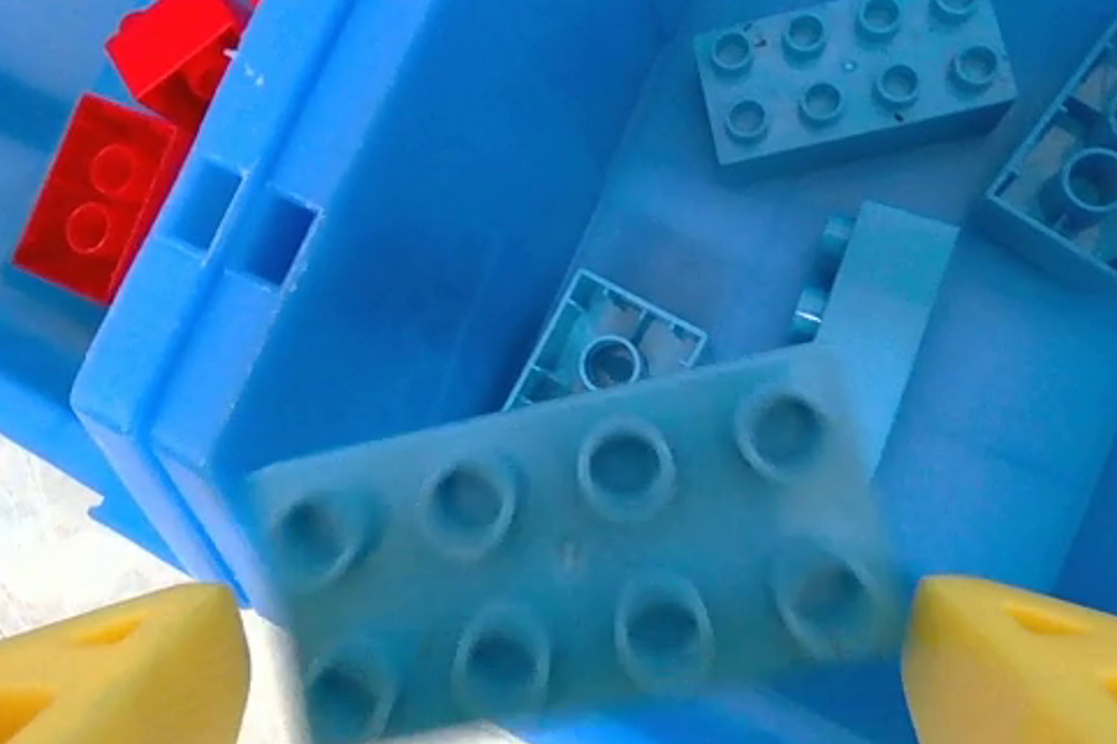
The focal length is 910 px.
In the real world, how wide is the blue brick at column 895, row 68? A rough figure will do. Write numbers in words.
thirty-five millimetres
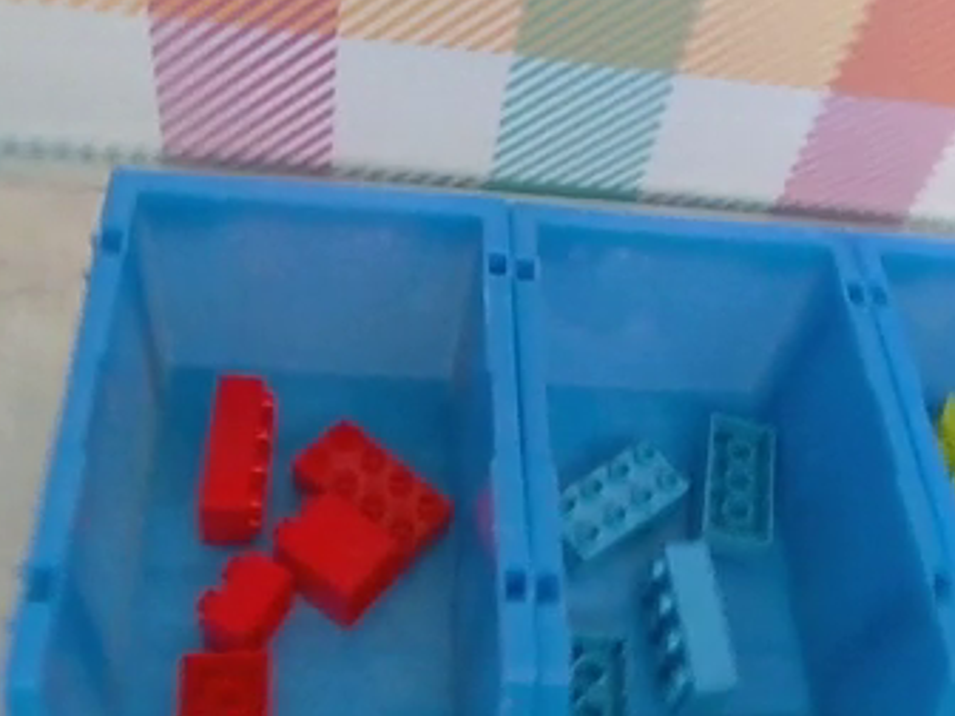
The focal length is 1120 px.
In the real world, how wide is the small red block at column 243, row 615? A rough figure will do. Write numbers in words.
thirty-one millimetres
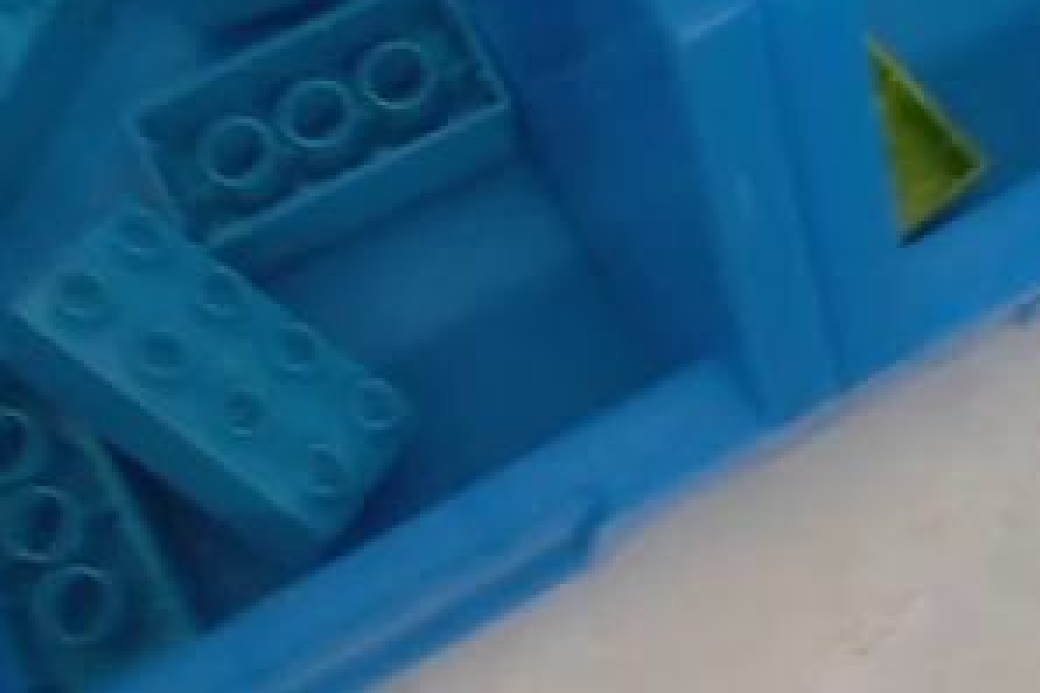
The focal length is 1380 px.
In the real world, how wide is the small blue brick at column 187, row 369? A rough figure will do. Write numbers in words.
thirty-five millimetres
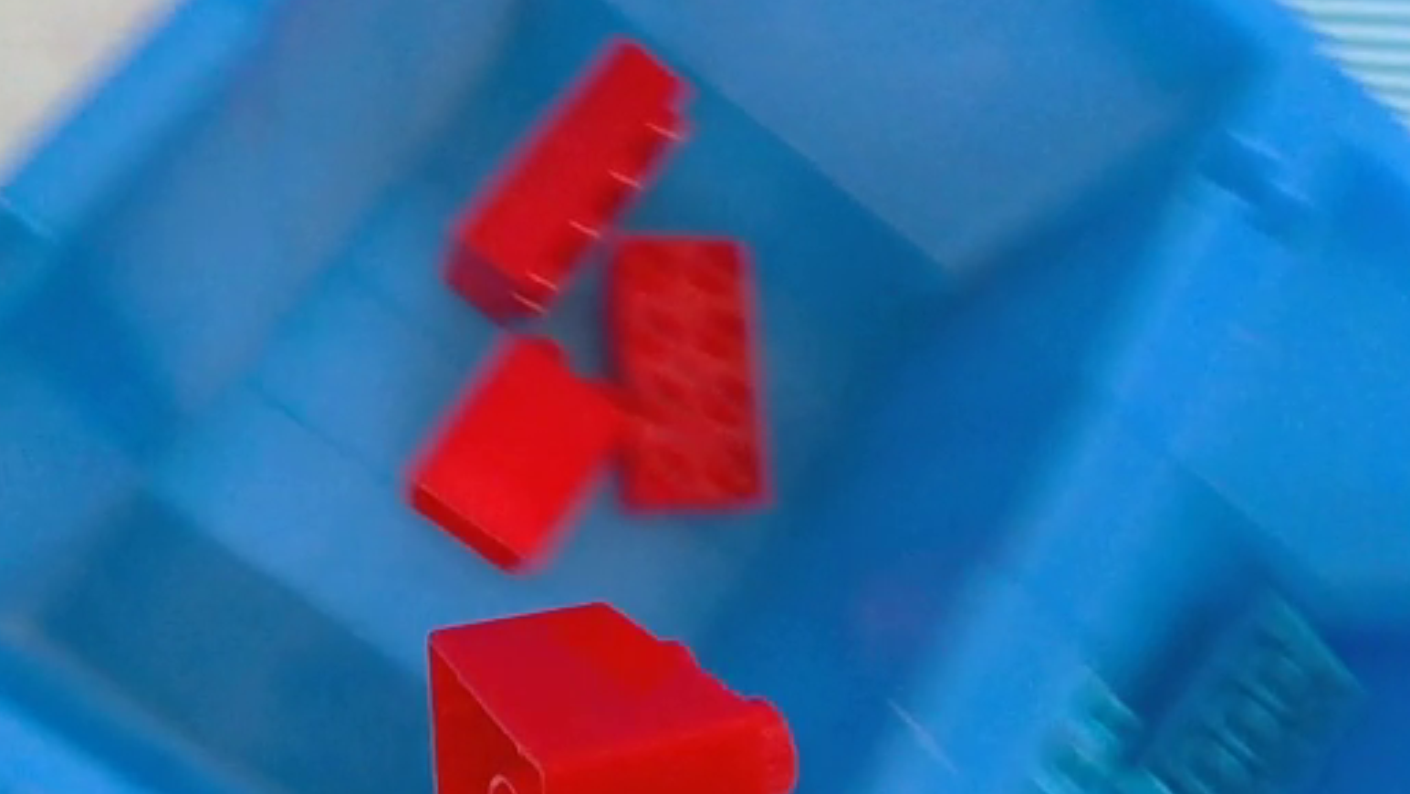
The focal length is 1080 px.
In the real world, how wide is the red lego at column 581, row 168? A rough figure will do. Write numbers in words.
twenty-four millimetres
